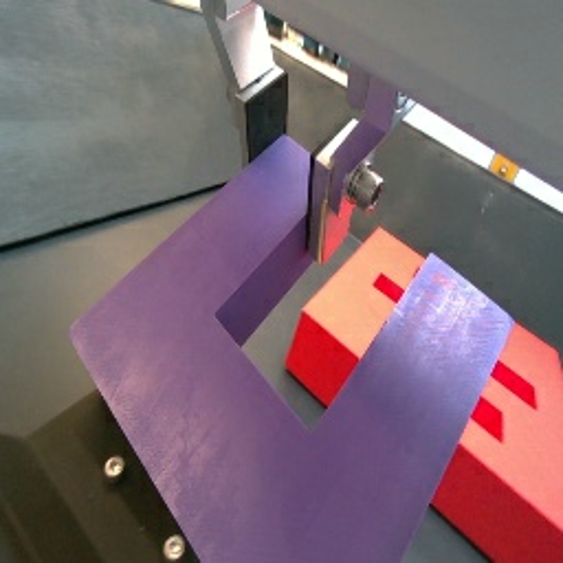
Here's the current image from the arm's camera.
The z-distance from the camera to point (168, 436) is 8.9 centimeters.
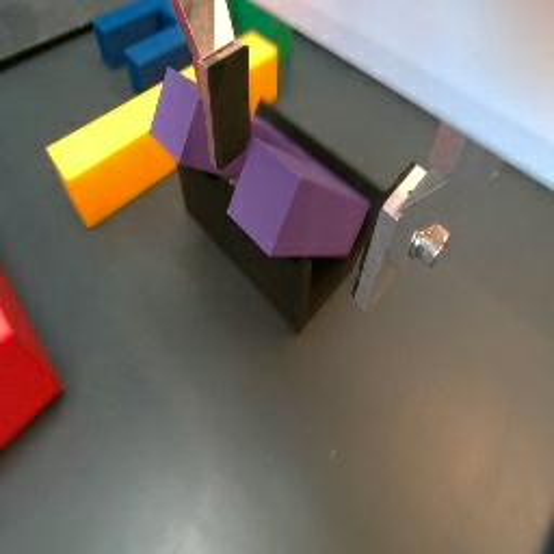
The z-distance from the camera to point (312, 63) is 37.3 centimeters.
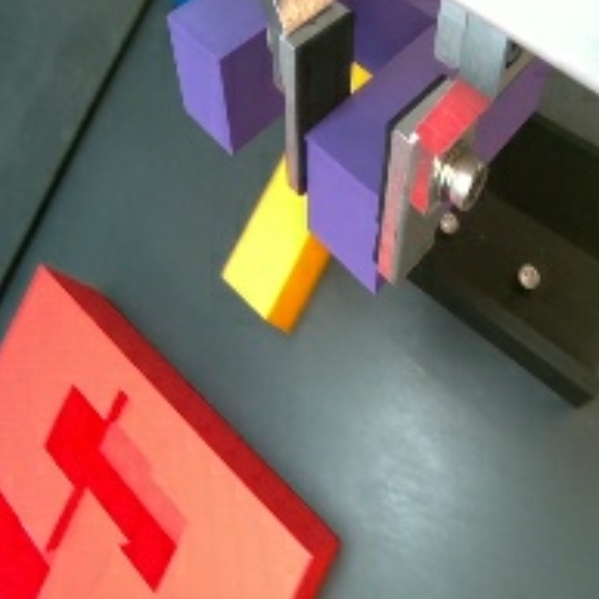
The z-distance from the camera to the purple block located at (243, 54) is 17.7 centimeters.
